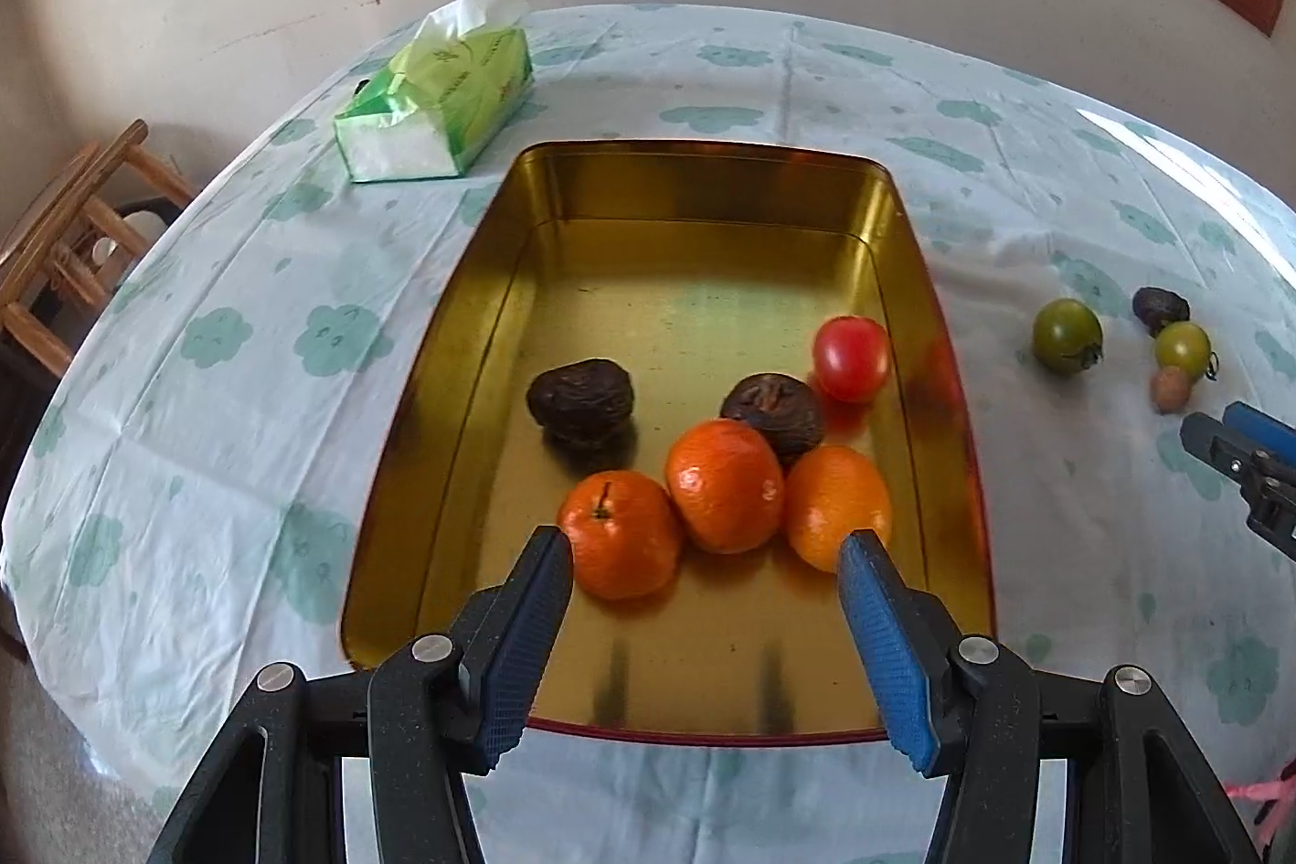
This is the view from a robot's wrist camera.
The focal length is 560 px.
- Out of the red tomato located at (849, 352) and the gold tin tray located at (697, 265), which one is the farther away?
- the gold tin tray
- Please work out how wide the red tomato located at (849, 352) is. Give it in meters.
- 0.029 m
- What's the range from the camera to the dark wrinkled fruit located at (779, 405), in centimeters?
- 19.4 cm
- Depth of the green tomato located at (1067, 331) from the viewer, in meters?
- 0.216 m
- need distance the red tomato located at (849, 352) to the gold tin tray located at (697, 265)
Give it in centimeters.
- 9.2 cm
